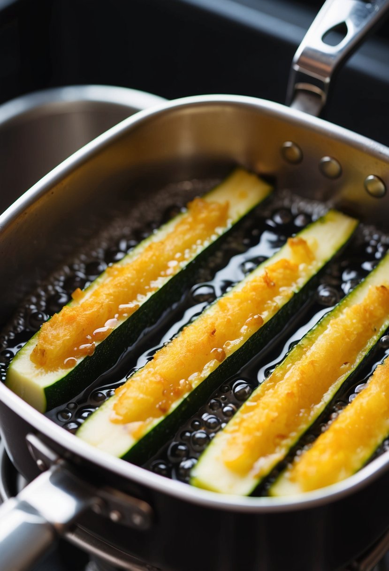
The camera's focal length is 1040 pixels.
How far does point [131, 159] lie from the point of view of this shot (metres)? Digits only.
0.454

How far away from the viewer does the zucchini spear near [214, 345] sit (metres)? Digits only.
0.398

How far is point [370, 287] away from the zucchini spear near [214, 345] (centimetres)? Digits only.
7.1

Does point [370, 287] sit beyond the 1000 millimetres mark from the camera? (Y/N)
N

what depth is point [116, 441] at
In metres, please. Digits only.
0.367

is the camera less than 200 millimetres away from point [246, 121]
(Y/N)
N

